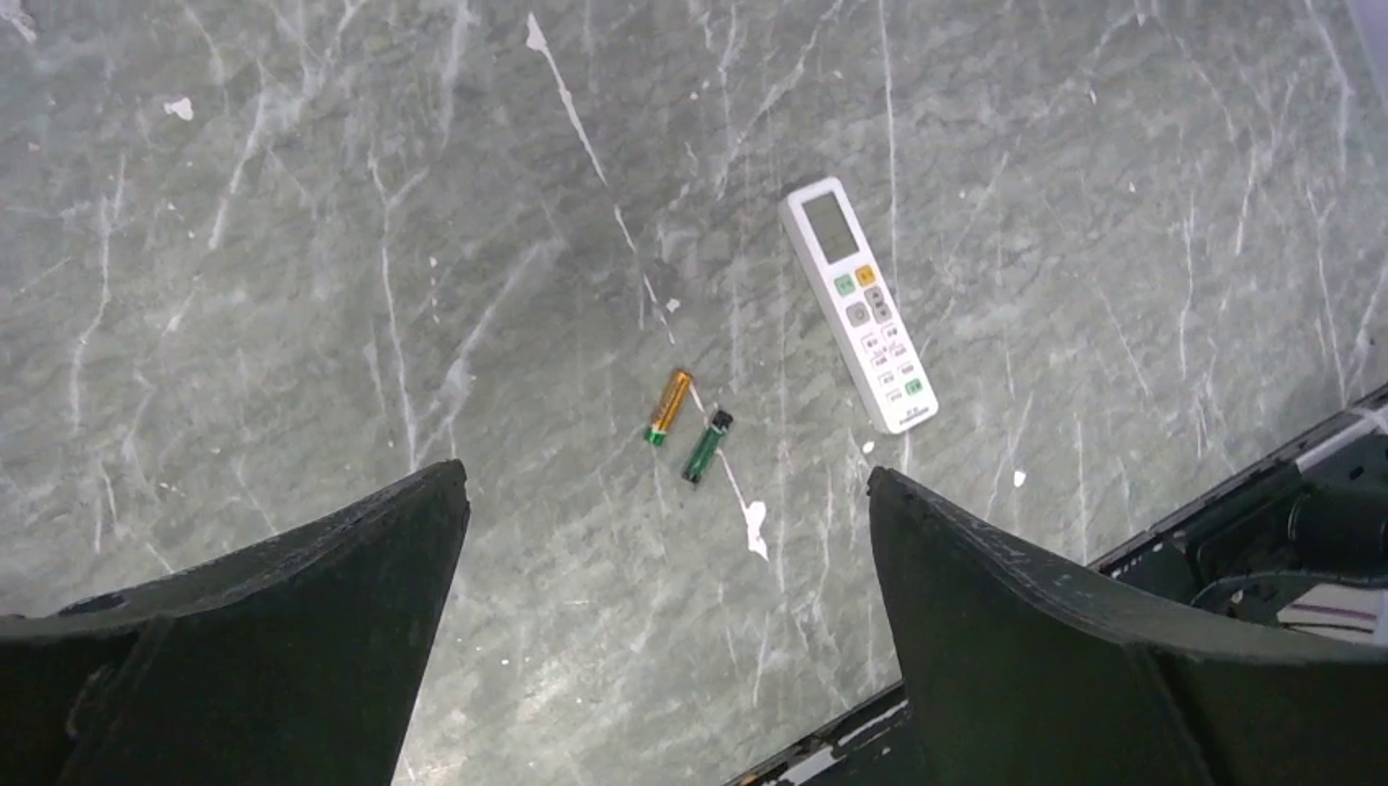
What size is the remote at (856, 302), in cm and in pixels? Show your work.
Real span ≈ 14.8 cm
Edge pixels: (806, 187), (911, 425)
Span in pixels = sqrt((911 - 806)^2 + (425 - 187)^2) = 260 px
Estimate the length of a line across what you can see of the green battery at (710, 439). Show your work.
Real span ≈ 4.2 cm
Edge pixels: (689, 481), (725, 413)
Span in pixels = sqrt((725 - 689)^2 + (481 - 413)^2) = 77 px
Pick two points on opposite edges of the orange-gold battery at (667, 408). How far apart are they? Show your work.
Real span ≈ 4.2 cm
Edge pixels: (651, 443), (685, 372)
Span in pixels = sqrt((685 - 651)^2 + (443 - 372)^2) = 79 px
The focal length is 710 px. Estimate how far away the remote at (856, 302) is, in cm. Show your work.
Distance from the camera = focal length * real span / span in pixels = 710 * 14.8 / 260 = 40.4 cm
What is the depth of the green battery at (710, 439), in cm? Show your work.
Distance from the camera = focal length * real span / span in pixels = 710 * 4.2 / 77 = 38.7 cm
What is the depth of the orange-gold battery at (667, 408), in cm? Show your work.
Distance from the camera = focal length * real span / span in pixels = 710 * 4.2 / 79 = 37.7 cm
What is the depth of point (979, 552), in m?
0.095
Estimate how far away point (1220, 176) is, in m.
0.497
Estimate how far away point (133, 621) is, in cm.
6.7
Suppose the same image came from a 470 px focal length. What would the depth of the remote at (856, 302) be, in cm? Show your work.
Distance from the camera = focal length * real span / span in pixels = 470 * 14.8 / 260 = 26.8 cm
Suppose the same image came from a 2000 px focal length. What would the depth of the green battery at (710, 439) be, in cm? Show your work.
Distance from the camera = focal length * real span / span in pixels = 2000 * 4.2 / 77 = 109.1 cm
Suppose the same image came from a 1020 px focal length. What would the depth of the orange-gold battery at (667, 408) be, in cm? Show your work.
Distance from the camera = focal length * real span / span in pixels = 1020 * 4.2 / 79 = 54.2 cm
